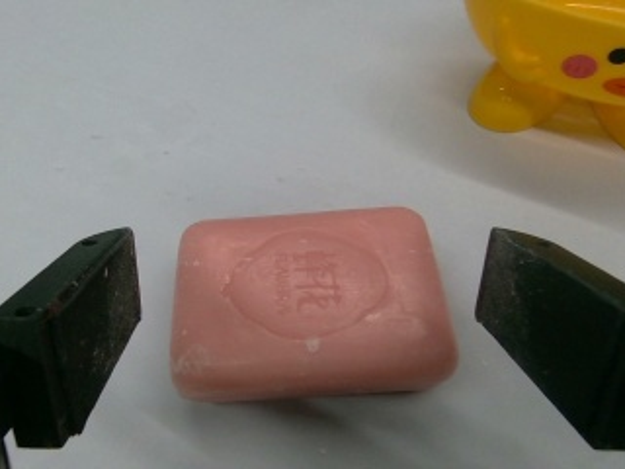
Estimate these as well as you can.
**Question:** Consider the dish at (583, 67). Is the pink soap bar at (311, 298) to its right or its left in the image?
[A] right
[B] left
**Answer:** B

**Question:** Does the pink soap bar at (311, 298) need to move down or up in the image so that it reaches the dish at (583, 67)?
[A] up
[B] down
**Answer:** A

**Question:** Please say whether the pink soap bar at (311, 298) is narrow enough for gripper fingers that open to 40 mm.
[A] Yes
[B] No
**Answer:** B

